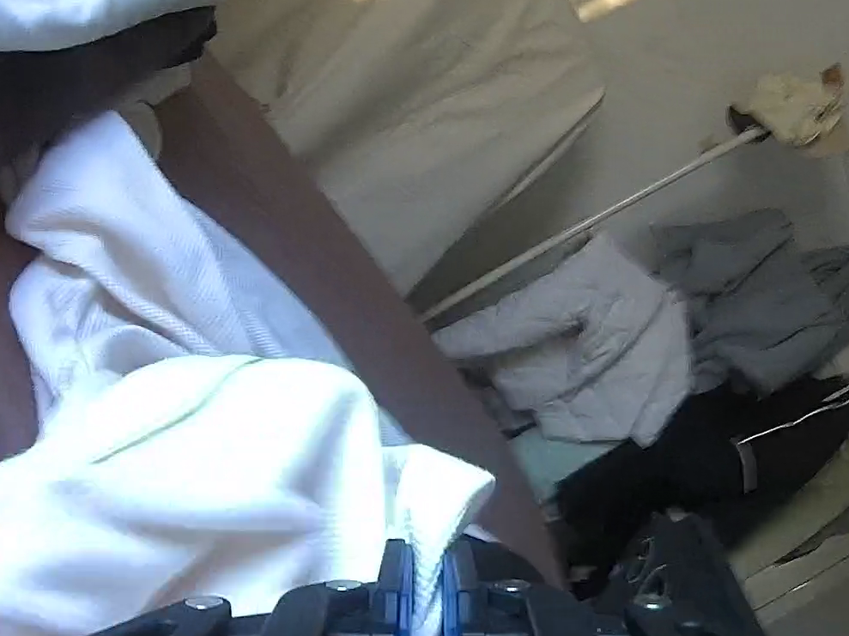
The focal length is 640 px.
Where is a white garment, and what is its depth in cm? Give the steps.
Location: (589, 347)
Endpoints: (523, 409), (647, 274)
Size in the image = sqrt((647 - 523)^2 + (409 - 274)^2) = 183 px
Actual size: about 44.0 cm
Distance from the camera = focal length * actual size / size in the image = 640 * 44.0 / 183 = 153.9 cm
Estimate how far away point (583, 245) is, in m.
1.384
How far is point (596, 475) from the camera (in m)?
1.580
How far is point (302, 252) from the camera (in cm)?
69.0
